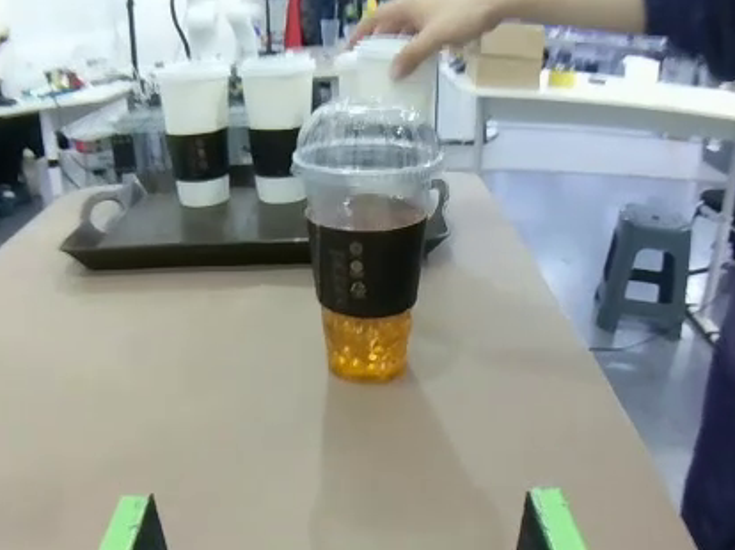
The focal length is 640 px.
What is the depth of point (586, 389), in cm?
41.4
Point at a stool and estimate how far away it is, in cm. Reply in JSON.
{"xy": [647, 227], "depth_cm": 206.5}
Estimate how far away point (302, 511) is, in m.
0.323
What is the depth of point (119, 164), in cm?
239.5
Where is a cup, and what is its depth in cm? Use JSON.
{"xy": [194, 87], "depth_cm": 67.4}
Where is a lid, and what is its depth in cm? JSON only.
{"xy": [352, 139], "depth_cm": 35.1}
